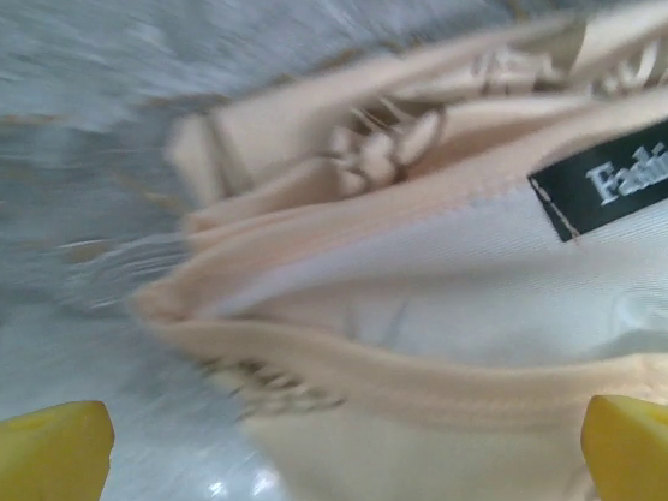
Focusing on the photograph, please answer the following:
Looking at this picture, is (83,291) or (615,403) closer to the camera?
(615,403)

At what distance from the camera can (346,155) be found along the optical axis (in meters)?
0.124

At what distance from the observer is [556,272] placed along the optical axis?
10.7 centimetres

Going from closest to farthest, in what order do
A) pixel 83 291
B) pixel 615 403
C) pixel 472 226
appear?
pixel 615 403, pixel 472 226, pixel 83 291

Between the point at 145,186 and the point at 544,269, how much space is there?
0.336ft

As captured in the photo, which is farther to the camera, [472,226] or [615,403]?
[472,226]

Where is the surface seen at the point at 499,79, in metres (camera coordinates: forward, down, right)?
(0.126, -0.046, 0.045)

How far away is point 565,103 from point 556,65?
1.7cm

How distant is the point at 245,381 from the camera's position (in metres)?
0.126

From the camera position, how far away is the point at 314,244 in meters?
0.114

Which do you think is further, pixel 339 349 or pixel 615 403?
pixel 339 349

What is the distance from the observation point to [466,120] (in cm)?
11.9

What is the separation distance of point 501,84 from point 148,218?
102 mm

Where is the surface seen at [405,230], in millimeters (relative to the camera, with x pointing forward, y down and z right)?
(109, -5, 17)

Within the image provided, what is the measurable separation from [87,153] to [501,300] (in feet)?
0.367

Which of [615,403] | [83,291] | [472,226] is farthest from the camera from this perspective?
[83,291]

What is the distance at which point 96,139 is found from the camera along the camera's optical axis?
12.4 centimetres

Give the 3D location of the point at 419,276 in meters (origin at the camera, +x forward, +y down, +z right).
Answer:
(0.113, 0.006, 0.021)

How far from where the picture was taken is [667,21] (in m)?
0.122

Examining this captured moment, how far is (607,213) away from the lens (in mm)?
102

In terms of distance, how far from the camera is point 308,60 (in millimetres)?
127

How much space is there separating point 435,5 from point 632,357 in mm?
102

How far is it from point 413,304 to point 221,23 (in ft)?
0.292
